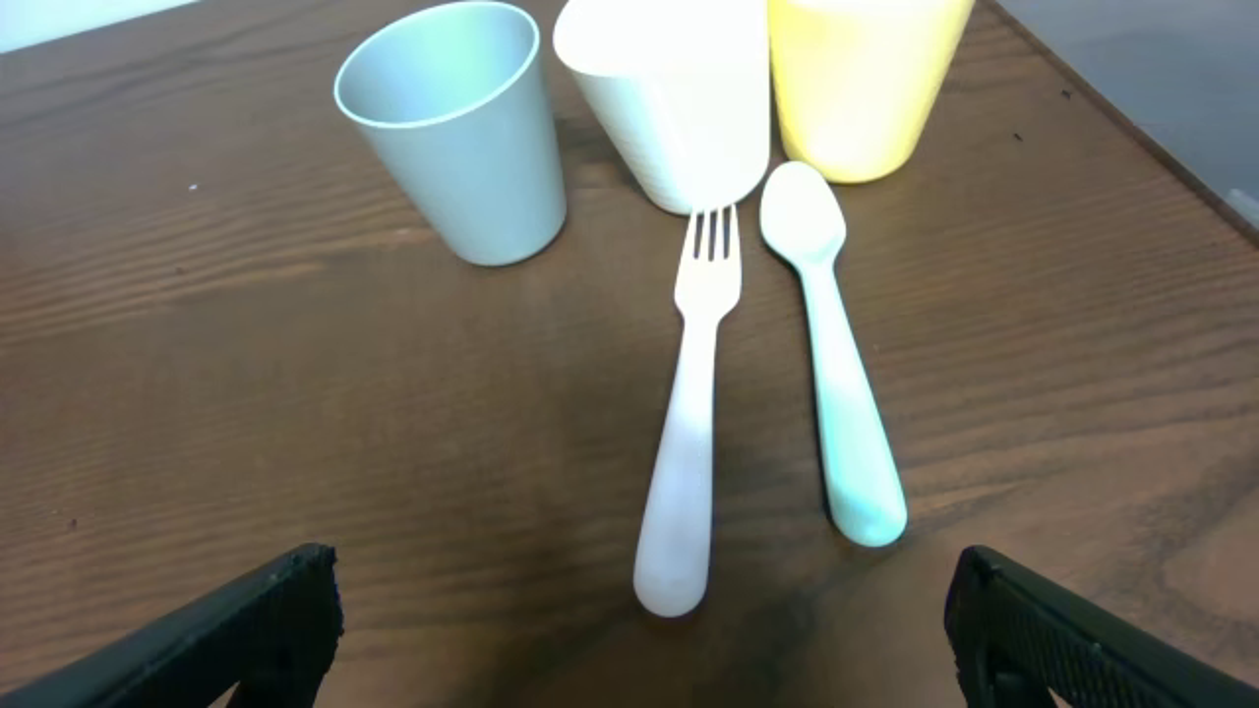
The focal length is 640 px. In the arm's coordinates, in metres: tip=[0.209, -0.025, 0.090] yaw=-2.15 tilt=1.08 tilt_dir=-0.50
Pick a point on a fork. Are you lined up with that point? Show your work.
Fork: pixel (671, 563)
Where the gripper would land if lowered straight down: (683, 686)
Offset right in the picture ≈ -0.001 m
Offset up in the picture ≈ 0.031 m
Picture right, in the arm's axes = (cos(yaw), sin(yaw)) = (cos(-2.15), sin(-2.15)) = (-0.547, -0.837)
Picture up, in the arm's axes = (-sin(yaw), cos(yaw)) = (0.837, -0.547)
Move = offset right × picture right + offset up × picture up = -0.001 × (-0.547, -0.837) + 0.031 × (0.837, -0.547) = (0.026, -0.016) m
New position = tip + move = (0.209, -0.025) + (0.026, -0.016) = (0.235, -0.041) m
Length of the move = √(0.026² + (-0.016)²) = 0.031 m
Lined up (within 0.02 m)? 0.031 ≥ 0.02, so no
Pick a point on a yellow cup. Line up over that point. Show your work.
Yellow cup: pixel (858, 50)
Where the gripper would land if lowered straight down: (683, 686)
Offset right in the picture ≈ 0.072 m
Offset up in the picture ≈ 0.184 m
Picture right, in the arm's axes = (cos(yaw), sin(yaw)) = (cos(-2.15), sin(-2.15)) = (-0.547, -0.837)
Picture up, in the arm's axes = (-sin(yaw), cos(yaw)) = (0.837, -0.547)
Move = offset right × picture right + offset up × picture up = 0.072 × (-0.547, -0.837) + 0.184 × (0.837, -0.547) = (0.115, -0.161) m
New position = tip + move = (0.209, -0.025) + (0.115, -0.161) = (0.324, -0.186) m
Length of the move = √(0.115² + (-0.161)²) = 0.198 m
Lined up already (within 0.02 m)? 0.198 ≥ 0.02, so no
